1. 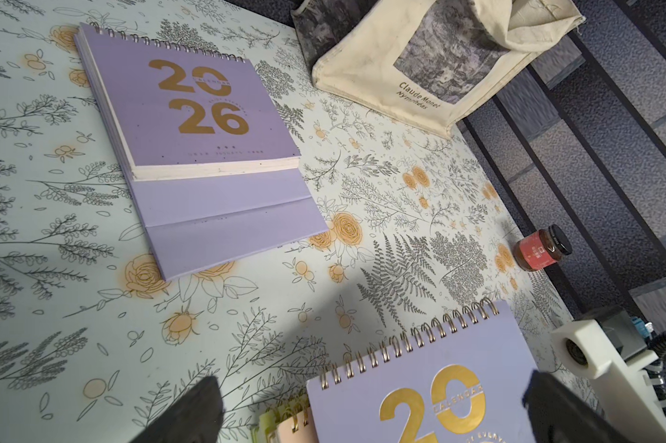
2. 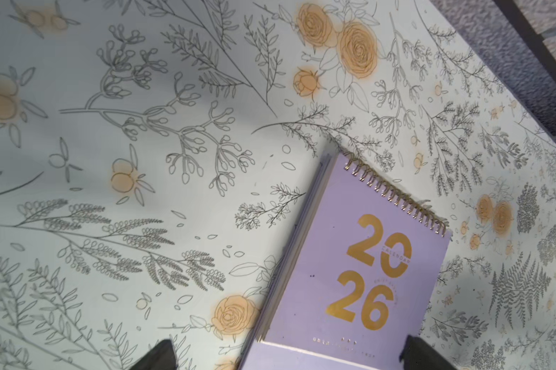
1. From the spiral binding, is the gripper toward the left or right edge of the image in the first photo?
right
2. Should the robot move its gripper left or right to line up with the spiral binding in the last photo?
right
